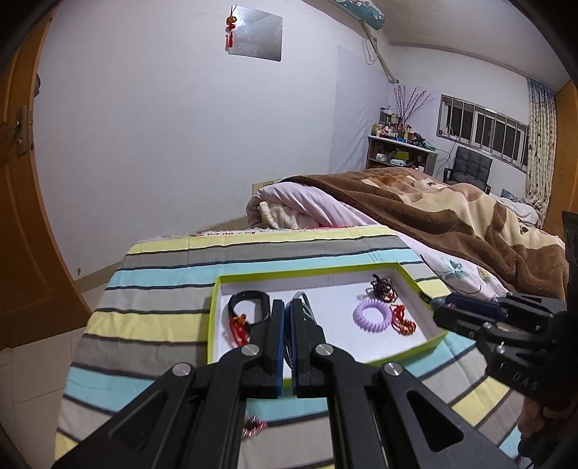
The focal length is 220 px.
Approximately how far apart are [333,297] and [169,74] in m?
1.24

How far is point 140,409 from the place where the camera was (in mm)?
39

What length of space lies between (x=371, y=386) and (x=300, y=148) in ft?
5.63

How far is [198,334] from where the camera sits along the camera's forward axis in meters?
0.24

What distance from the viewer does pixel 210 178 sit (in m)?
1.21

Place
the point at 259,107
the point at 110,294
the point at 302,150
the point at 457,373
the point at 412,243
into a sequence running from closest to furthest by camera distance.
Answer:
the point at 457,373 → the point at 110,294 → the point at 412,243 → the point at 259,107 → the point at 302,150

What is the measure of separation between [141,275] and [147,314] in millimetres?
92

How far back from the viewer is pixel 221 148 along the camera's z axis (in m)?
1.18

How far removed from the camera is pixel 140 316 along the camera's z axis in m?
0.24

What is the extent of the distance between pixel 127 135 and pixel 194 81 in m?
0.45

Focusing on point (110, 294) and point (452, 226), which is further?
point (452, 226)

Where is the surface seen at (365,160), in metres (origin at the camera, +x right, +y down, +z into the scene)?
(0.902, -0.992, 2.253)

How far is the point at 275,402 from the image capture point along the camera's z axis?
17.6cm

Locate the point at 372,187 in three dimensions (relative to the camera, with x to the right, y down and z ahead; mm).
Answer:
(317, -221, 747)

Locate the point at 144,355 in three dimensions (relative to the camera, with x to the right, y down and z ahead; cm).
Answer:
(-16.3, 12.5, 19.7)

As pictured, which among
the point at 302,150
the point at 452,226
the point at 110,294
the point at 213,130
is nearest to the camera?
the point at 110,294

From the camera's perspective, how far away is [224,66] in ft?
2.97

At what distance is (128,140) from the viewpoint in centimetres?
79.5

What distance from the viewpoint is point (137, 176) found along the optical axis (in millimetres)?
916

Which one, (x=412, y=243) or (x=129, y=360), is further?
(x=412, y=243)

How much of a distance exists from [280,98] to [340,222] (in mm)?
1150

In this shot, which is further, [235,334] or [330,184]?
[330,184]

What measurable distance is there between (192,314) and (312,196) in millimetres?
510
